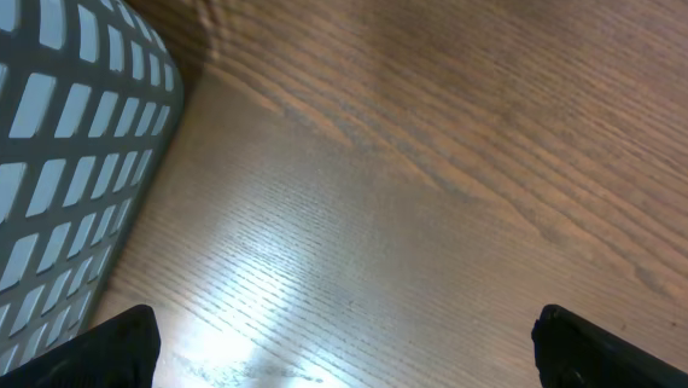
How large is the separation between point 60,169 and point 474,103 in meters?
0.262

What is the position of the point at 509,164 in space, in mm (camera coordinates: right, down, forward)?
(127, -22, 299)

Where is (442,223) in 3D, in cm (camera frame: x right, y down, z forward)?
(7.7, 2.2, 30.6)

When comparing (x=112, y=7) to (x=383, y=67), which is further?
(x=383, y=67)

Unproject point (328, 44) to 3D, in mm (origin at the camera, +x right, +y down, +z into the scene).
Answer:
(-11, -113, 294)

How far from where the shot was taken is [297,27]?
0.293 metres

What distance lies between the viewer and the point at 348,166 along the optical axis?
11.96 inches

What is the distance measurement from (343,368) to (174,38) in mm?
293

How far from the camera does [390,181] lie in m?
0.304

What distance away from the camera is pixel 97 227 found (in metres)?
0.231

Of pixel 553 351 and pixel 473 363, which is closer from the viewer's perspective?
pixel 553 351

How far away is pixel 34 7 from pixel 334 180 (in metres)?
0.209

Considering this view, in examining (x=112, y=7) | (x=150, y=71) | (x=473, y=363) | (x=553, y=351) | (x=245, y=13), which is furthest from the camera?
(x=473, y=363)

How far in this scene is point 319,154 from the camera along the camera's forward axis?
304 mm

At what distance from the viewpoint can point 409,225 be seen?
12.10 inches

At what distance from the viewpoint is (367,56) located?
0.294 metres

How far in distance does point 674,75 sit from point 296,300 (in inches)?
13.16

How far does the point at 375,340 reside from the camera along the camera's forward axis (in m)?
0.319

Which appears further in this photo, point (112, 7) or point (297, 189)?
point (297, 189)

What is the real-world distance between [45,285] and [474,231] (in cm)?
27.8

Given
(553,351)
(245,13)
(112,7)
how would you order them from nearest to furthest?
(553,351) → (112,7) → (245,13)

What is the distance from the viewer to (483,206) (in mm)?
304

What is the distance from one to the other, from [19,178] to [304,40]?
20.6 centimetres
